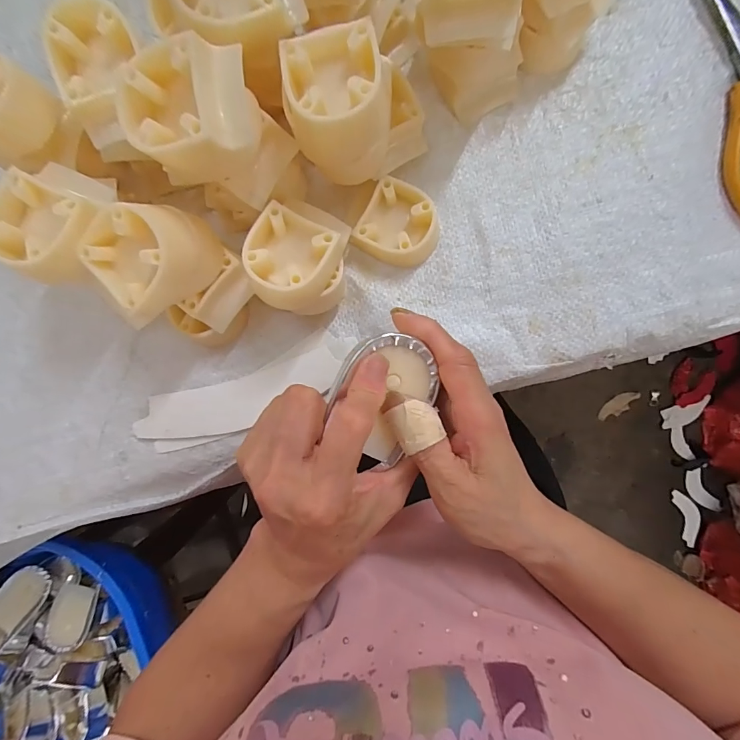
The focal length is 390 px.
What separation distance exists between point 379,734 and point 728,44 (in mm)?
439

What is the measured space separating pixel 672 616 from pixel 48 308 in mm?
437

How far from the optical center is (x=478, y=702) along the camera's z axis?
171 millimetres

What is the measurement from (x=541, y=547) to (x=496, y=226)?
20.0cm

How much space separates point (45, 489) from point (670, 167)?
48.3cm

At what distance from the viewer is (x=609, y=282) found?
0.260m

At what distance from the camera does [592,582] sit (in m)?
0.203

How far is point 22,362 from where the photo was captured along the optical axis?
11.18 inches

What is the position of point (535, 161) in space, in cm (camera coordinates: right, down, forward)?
(11.2, -14.1, 26.2)

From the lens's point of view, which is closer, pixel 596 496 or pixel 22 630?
pixel 22 630

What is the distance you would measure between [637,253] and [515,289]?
82 millimetres

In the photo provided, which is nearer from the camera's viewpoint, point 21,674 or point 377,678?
point 377,678

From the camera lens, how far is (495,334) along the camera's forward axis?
26.3 cm

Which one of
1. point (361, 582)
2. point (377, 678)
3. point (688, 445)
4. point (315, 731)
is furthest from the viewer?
point (688, 445)

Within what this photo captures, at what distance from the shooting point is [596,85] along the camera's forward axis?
26.1 cm

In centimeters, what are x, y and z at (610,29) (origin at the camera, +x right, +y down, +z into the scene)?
(16.2, -23.0, 26.1)

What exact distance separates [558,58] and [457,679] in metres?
0.360

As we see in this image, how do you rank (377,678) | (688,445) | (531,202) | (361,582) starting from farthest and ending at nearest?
(688,445)
(531,202)
(361,582)
(377,678)

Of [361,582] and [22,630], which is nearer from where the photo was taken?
[361,582]

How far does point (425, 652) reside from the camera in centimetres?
20.5

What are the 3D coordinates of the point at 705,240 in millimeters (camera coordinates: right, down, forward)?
(219, -85, 253)

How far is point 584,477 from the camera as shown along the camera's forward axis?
961 mm

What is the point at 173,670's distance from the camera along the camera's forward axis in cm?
21.9
